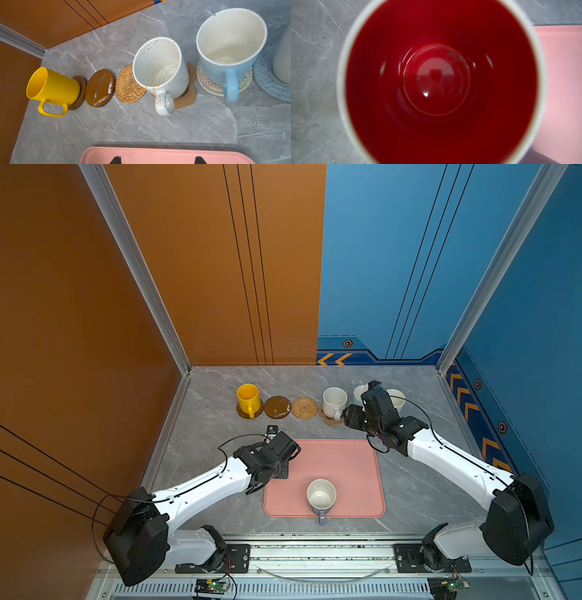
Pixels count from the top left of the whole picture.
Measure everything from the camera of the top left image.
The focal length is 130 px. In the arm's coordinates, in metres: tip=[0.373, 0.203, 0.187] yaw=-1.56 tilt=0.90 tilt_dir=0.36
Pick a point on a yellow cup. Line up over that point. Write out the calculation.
Yellow cup: at (51, 88)
Where the gripper would land: (194, 149)
Offset right in the image ≈ -0.327 m
Offset up in the image ≈ 0.134 m
Image right, in the arm's axes = (cos(yaw), sin(yaw)) = (cos(-1.56), sin(-1.56)) = (0.011, -1.000)
Image up, in the arm's axes = (-sin(yaw), cos(yaw)) = (1.000, 0.011)
Move = offset right * image right + offset up * image up = -0.327 * (0.011, -1.000) + 0.134 * (1.000, 0.011) = (0.130, 0.328) m
Goal = tip + move = (0.373, 0.203) + (0.130, 0.328) = (0.503, 0.531) m
Length of the move = sqrt(0.130^2 + 0.328^2) = 0.353 m
Lined up before the move (within 0.02 m)? 0.353 >= 0.02, so no
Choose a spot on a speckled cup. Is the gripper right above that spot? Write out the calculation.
Speckled cup: at (159, 66)
Where the gripper would land: (194, 149)
Offset right in the image ≈ -0.057 m
Offset up in the image ≈ 0.165 m
Image right, in the arm's axes = (cos(yaw), sin(yaw)) = (cos(-1.56), sin(-1.56)) = (0.011, -1.000)
Image up, in the arm's axes = (-sin(yaw), cos(yaw)) = (1.000, 0.011)
Move = offset right * image right + offset up * image up = -0.057 * (0.011, -1.000) + 0.165 * (1.000, 0.011) = (0.164, 0.059) m
Goal = tip + move = (0.373, 0.203) + (0.164, 0.059) = (0.537, 0.262) m
Length of the move = sqrt(0.164^2 + 0.059^2) = 0.174 m
Lined up (within 0.02 m)? 0.174 >= 0.02, so no
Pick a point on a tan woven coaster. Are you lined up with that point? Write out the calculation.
Tan woven coaster: at (127, 86)
Where the gripper would land: (194, 149)
Offset right in the image ≈ -0.160 m
Offset up in the image ≈ 0.144 m
Image right, in the arm's axes = (cos(yaw), sin(yaw)) = (cos(-1.56), sin(-1.56)) = (0.011, -1.000)
Image up, in the arm's axes = (-sin(yaw), cos(yaw)) = (1.000, 0.011)
Move = offset right * image right + offset up * image up = -0.160 * (0.011, -1.000) + 0.144 * (1.000, 0.011) = (0.142, 0.162) m
Goal = tip + move = (0.373, 0.203) + (0.142, 0.162) = (0.515, 0.365) m
Length of the move = sqrt(0.142^2 + 0.162^2) = 0.215 m
Lined up (within 0.02 m)? 0.215 >= 0.02, so no
